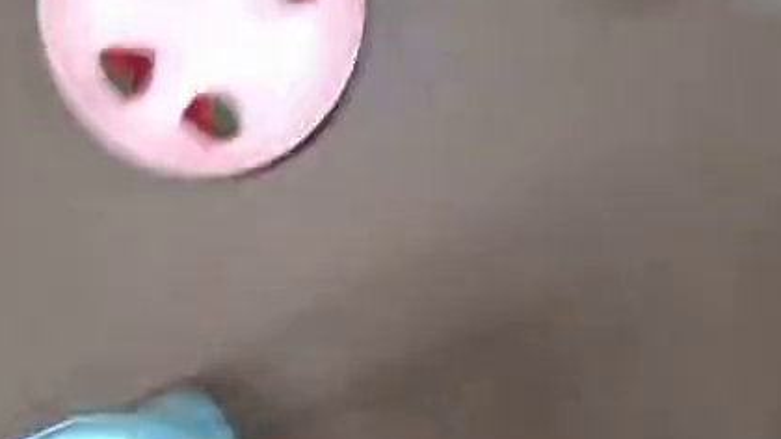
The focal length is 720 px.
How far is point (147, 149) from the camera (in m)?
0.465
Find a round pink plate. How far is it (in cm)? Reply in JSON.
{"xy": [203, 4], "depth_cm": 45.3}
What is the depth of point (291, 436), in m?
0.525
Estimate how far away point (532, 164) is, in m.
0.483
